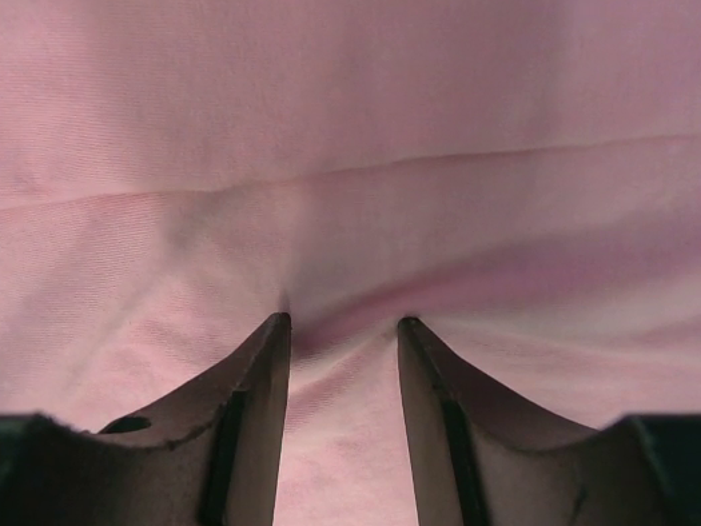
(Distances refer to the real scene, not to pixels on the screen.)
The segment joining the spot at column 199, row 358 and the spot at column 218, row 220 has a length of 4.9 cm.
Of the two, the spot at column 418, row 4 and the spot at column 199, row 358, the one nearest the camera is the spot at column 418, row 4.
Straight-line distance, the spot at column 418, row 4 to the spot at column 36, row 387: 16.6 cm.
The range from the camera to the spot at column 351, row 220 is 13.4 cm.
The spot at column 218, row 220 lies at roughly 13.6 cm from the camera.
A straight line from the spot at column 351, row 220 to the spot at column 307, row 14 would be 4.9 cm long.
